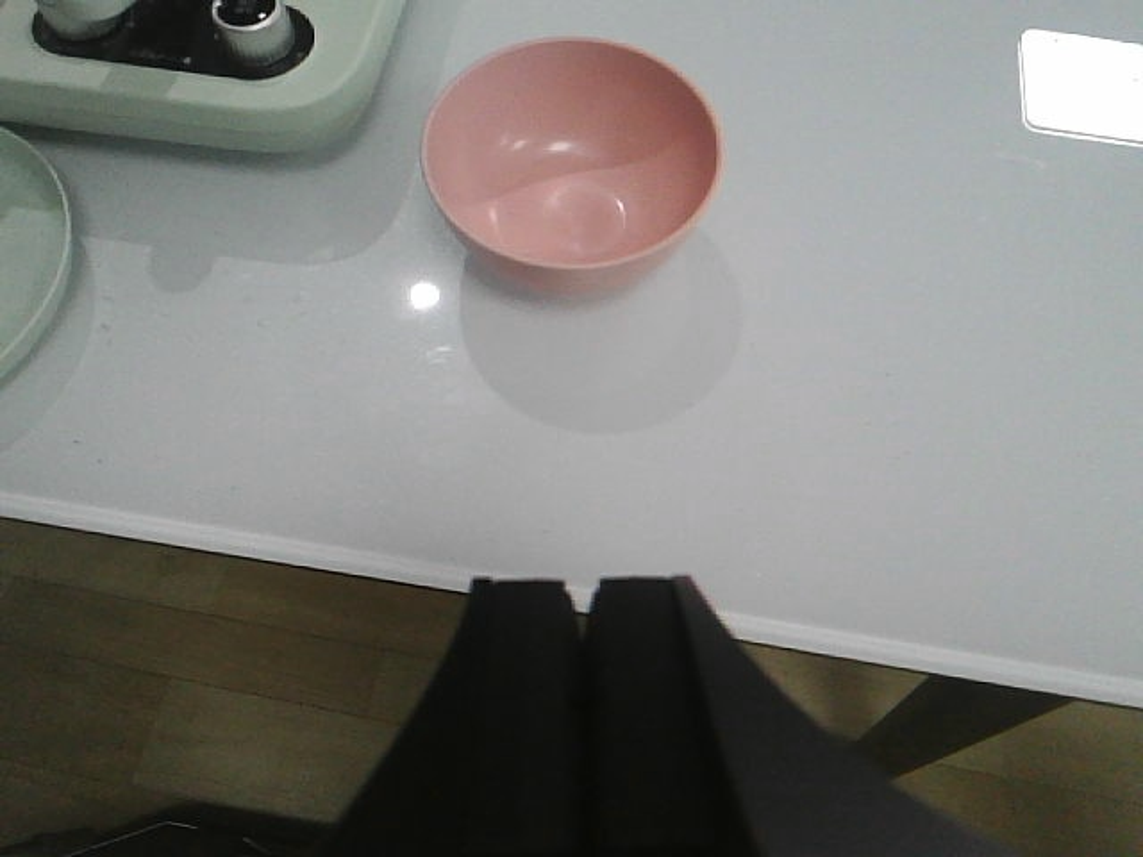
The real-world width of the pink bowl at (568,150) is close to 13.3 cm.
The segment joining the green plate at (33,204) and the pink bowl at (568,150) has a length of 26.6 cm.
